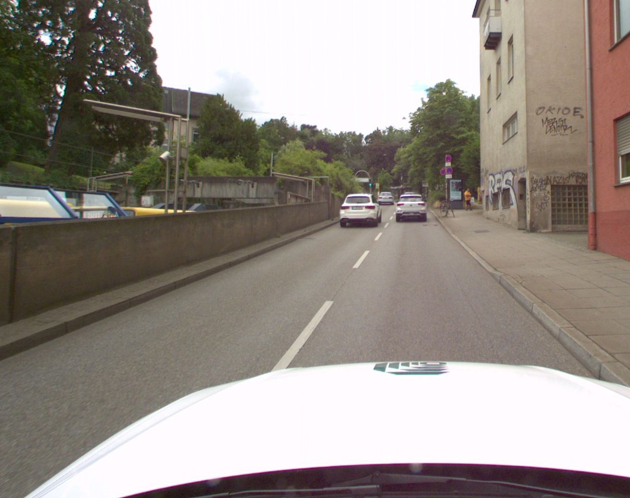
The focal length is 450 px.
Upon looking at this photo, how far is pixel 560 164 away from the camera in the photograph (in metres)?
14.4

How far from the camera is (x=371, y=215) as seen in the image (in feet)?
68.2

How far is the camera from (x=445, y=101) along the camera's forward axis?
1432 inches

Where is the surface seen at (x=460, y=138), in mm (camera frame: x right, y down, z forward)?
(12169, -9025, 34793)

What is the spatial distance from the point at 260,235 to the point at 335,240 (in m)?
2.91

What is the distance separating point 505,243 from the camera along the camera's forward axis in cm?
1201

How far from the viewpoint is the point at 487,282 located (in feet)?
24.6

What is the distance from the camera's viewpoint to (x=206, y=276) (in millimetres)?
9230

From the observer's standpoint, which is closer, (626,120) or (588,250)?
(626,120)

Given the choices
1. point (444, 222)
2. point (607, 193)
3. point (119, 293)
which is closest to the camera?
point (119, 293)

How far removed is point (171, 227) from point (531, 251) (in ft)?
25.7

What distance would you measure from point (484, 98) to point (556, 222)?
11281 millimetres

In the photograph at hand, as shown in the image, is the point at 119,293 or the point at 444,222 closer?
the point at 119,293

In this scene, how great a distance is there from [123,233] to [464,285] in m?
5.49

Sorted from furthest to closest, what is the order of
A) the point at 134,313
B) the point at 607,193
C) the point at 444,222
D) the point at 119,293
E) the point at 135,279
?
the point at 444,222 → the point at 607,193 → the point at 135,279 → the point at 119,293 → the point at 134,313

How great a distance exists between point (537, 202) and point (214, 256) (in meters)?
10.6

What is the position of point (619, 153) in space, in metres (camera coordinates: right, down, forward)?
(6.29, -1.90, 8.03)

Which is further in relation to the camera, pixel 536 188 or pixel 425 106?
pixel 425 106

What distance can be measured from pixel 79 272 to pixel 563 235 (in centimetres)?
1218

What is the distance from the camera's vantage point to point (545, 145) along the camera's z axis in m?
14.4

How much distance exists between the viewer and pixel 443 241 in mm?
14289

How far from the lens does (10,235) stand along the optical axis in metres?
5.76

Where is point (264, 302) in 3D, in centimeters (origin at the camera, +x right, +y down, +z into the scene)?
(-65, 74, 685)
